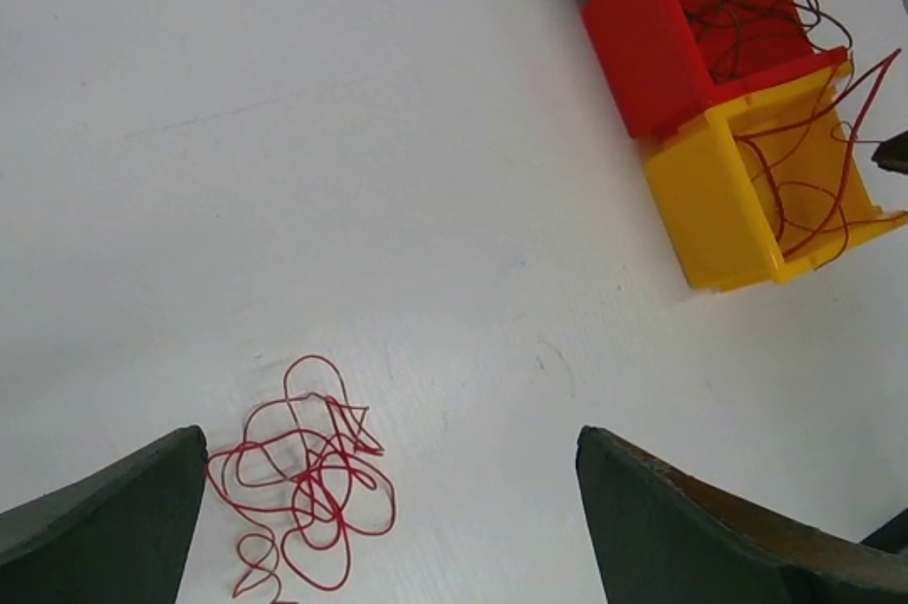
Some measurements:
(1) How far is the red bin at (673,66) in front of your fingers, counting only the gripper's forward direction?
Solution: roughly 33.1 cm
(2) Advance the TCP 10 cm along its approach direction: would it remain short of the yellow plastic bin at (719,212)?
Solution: yes
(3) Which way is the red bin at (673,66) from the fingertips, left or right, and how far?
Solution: right 17.8 cm
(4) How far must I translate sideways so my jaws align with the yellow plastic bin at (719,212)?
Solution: right 21.3 cm
